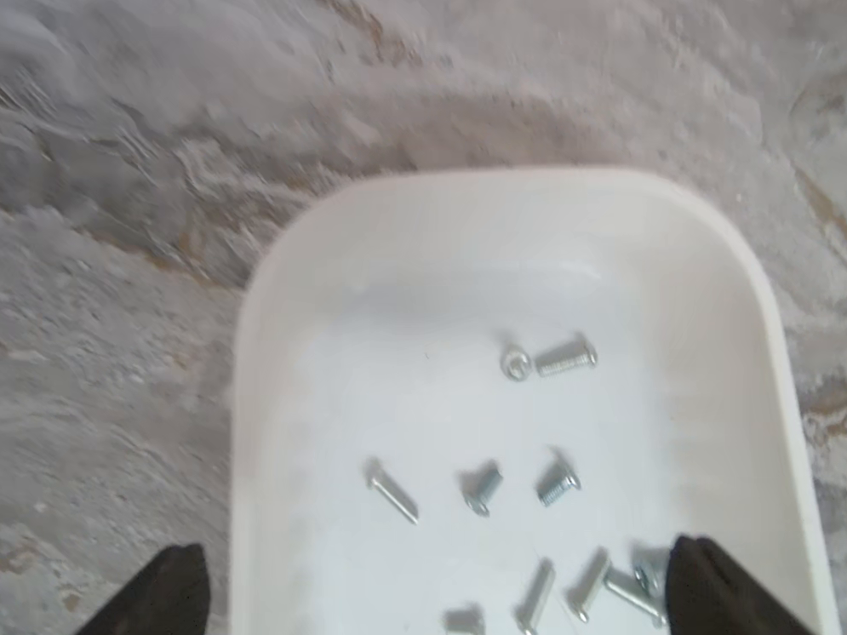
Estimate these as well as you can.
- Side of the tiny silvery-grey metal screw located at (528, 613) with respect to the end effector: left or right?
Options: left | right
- right
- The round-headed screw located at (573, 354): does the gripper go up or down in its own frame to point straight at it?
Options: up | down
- down
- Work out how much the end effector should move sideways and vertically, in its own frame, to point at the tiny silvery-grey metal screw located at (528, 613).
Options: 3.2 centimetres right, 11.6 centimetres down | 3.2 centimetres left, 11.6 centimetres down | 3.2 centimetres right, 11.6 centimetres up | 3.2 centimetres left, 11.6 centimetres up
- 3.2 centimetres right, 11.6 centimetres down
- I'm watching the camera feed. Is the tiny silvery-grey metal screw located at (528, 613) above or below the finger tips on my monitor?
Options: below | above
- below
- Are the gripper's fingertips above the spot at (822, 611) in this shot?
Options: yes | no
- yes
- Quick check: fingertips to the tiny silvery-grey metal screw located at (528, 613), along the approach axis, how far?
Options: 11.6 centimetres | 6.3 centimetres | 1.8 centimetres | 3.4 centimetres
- 6.3 centimetres
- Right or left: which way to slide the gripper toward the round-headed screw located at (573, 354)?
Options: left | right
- right
